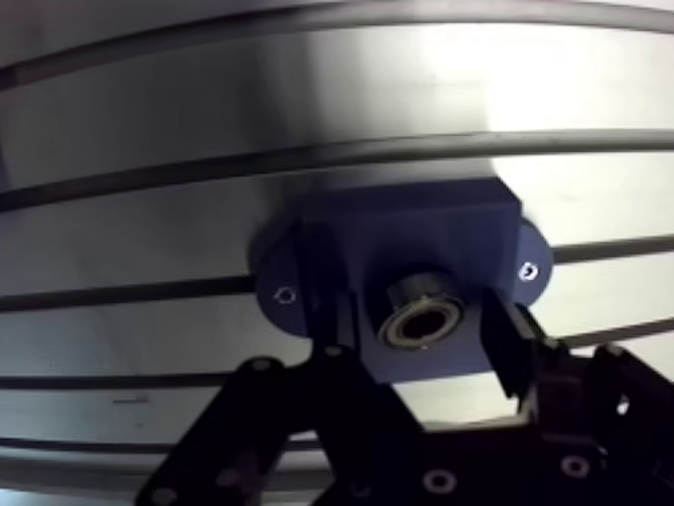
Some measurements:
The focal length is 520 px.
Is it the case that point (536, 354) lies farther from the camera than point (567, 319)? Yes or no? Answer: No.
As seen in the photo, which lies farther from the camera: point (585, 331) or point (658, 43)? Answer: Point (585, 331).
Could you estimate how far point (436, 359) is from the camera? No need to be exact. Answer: 8 inches.
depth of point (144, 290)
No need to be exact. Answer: 8 inches.
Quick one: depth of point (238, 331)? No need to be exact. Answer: 9 inches.
